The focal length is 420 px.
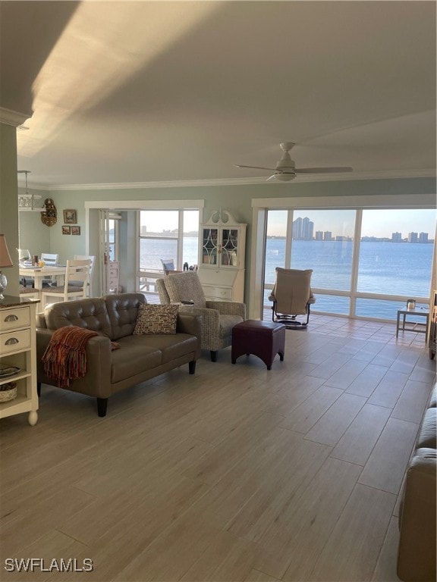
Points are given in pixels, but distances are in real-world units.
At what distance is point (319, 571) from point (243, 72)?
2.76 meters

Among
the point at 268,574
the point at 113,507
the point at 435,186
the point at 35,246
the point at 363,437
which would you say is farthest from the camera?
the point at 35,246

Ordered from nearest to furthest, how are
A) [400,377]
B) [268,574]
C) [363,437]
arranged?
1. [268,574]
2. [363,437]
3. [400,377]

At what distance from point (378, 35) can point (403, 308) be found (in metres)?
5.78

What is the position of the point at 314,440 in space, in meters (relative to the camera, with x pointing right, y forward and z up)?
(0.69, 3.07, -1.08)

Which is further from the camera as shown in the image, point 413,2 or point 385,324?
point 385,324

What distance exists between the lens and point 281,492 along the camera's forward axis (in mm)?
2443

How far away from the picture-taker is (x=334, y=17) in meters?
1.99

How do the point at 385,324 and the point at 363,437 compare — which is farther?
the point at 385,324

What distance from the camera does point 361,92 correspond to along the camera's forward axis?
117 inches

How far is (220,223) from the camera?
24.3ft

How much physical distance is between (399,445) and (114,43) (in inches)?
125

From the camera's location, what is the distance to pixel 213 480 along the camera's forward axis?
8.32ft

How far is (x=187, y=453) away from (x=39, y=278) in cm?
543

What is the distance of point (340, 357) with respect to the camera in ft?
17.4

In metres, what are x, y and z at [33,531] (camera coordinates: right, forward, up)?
(-0.90, 2.06, -1.17)

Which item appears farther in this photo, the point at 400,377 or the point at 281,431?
the point at 400,377

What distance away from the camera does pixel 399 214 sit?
27.2 feet

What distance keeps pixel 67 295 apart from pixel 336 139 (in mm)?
4946

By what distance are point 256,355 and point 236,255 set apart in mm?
2813

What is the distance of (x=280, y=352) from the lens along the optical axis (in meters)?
4.98

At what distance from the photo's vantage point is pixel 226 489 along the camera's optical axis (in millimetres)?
2451

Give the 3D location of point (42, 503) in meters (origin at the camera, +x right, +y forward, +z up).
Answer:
(-0.94, 2.27, -1.14)
